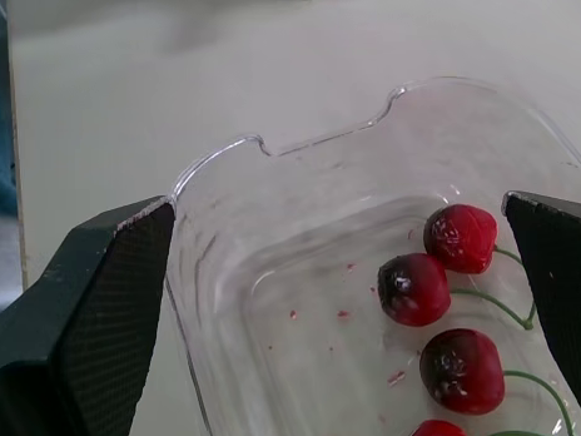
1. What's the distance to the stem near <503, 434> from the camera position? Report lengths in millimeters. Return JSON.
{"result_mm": 194}
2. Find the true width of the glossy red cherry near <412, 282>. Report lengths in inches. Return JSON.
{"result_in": 1.1}
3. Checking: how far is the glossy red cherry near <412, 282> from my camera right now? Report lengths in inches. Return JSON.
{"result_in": 8.0}
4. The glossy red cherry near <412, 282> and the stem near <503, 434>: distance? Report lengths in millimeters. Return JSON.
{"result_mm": 68}
